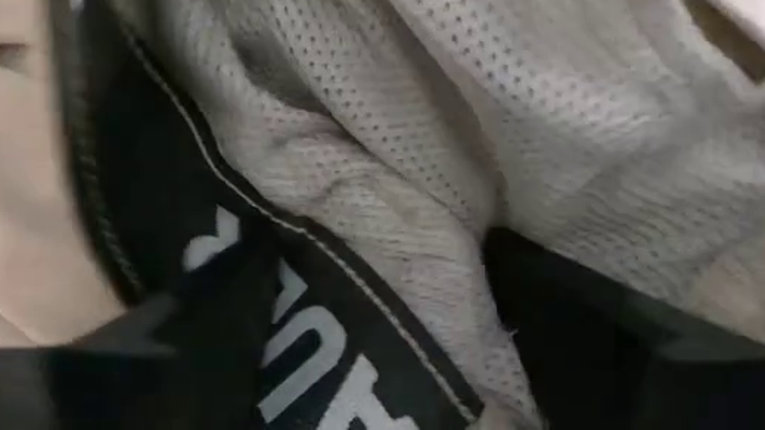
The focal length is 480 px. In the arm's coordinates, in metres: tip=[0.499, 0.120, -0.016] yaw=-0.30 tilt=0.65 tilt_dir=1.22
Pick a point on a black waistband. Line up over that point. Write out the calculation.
Black waistband: pixel (301, 340)
Going straight down, the gripper lands at: (382, 248)
Error right in the picture ≈ -0.018 m
Error up in the picture ≈ -0.019 m
Picture right, in the arm's axes = (cos(yaw), sin(yaw)) = (cos(-0.30), sin(-0.30)) = (0.955, -0.296)
Picture up, in the arm's axes = (-sin(yaw), cos(yaw)) = (0.296, 0.955)
Move = error right × picture right + error up × picture up = -0.018 × (0.955, -0.296) + (-0.019) × (0.296, 0.955) = (-0.023, -0.013) m
Target = tip + move = (0.499, 0.120) + (-0.023, -0.013) = (0.476, 0.107) m
Length of the move = √((-0.023)² + (-0.013)²) = 0.026 m
Lined up before the move (within 0.02 m)? 0.026 ≥ 0.02, so no
